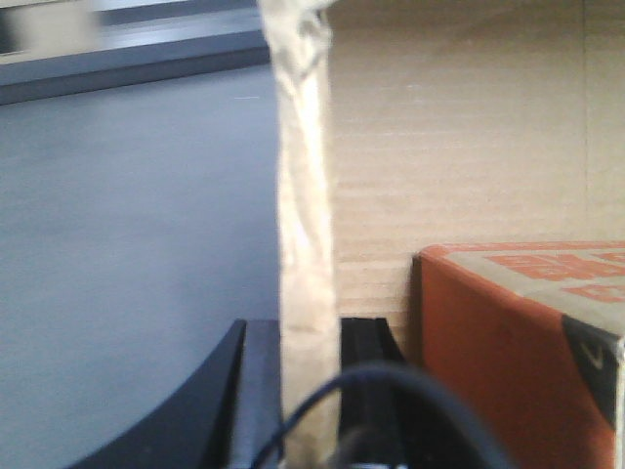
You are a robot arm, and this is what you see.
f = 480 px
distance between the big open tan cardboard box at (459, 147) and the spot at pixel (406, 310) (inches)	3.5
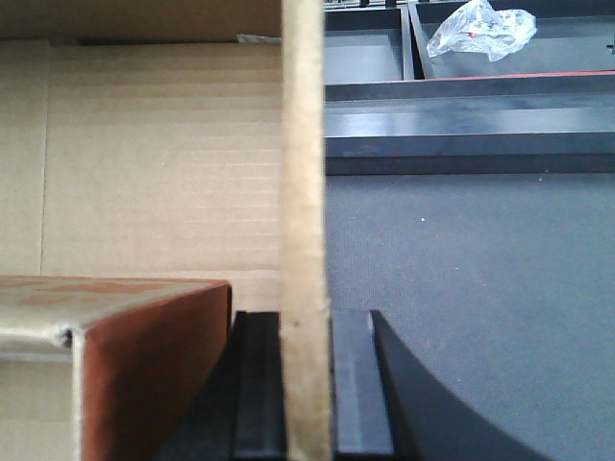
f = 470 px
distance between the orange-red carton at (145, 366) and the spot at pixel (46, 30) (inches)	8.8
